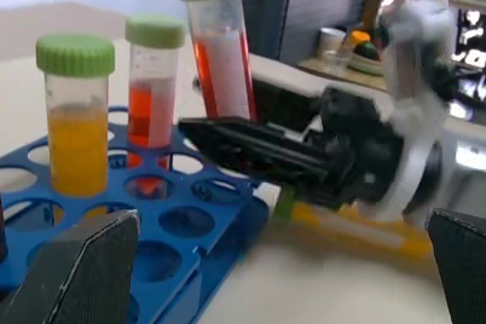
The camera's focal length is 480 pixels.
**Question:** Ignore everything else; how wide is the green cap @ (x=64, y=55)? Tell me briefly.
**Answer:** The width of the green cap @ (x=64, y=55) is 3.4 cm.

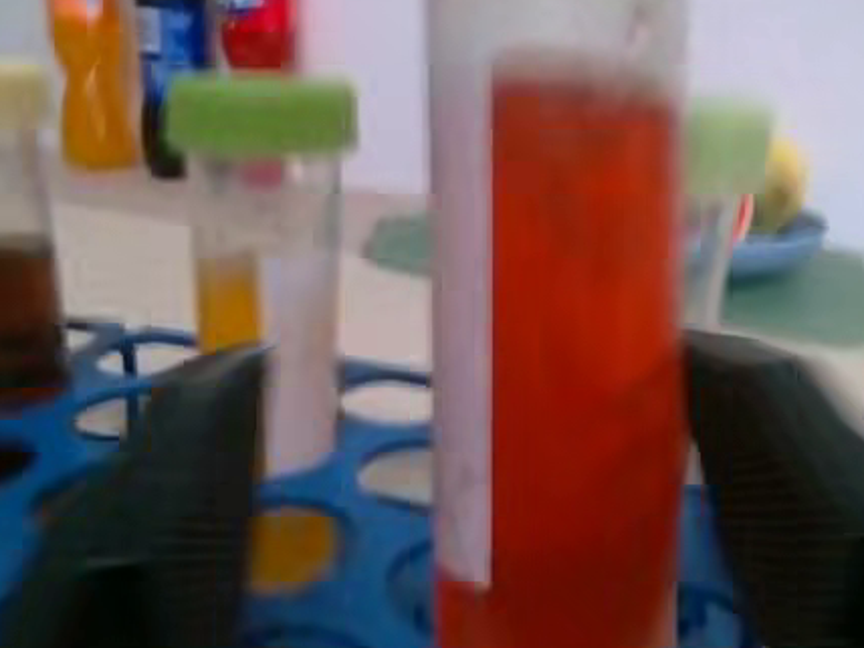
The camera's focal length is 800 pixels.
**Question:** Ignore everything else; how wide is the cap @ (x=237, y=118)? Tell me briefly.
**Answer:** The width of the cap @ (x=237, y=118) is 1.4 cm.

